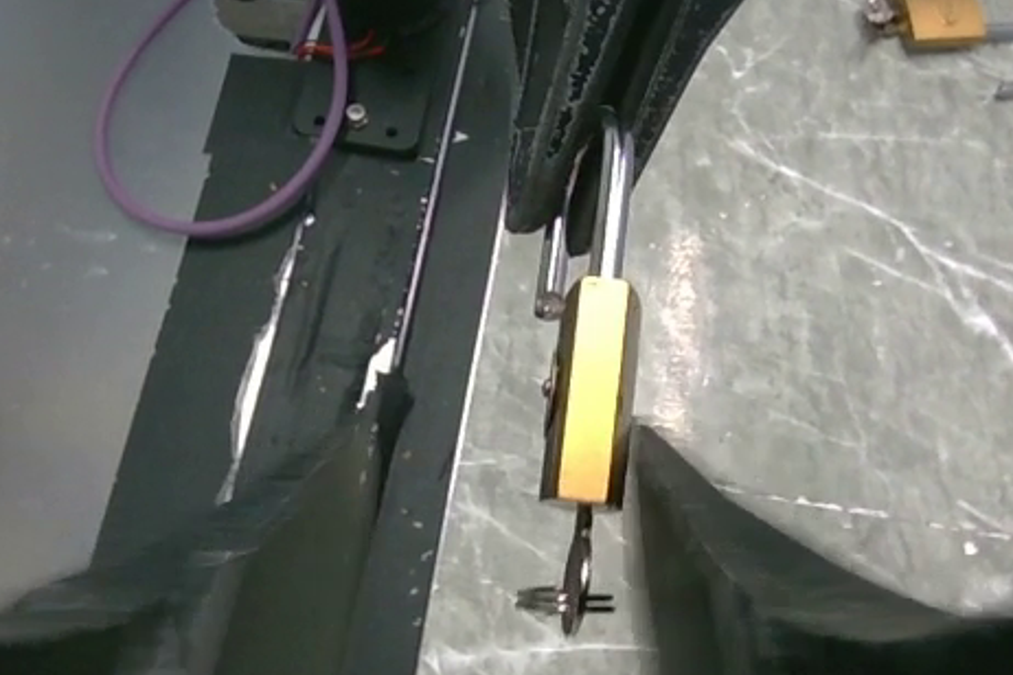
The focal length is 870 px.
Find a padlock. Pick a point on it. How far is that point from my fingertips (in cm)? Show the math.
Where the fingertips would meet: at (493, 446), depth: about 14.9 cm
Padlock: at (588, 386), depth: about 12.1 cm
Ahead = object depth - fingertip depth = 12.1 - 14.9 = -2.8 cm
Right of the fingertips: about 1.4 cm
Down from the fingertips: about -1.2 cm
Total distance = sqrt(ahead^2 + right^2 + down^2) = sqrt((-2.8)^2 + 1.4^2 + (-1.2)^2) = 3.4 cm
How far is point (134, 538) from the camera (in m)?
0.40
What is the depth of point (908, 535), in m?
0.42
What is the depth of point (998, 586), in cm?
41.4
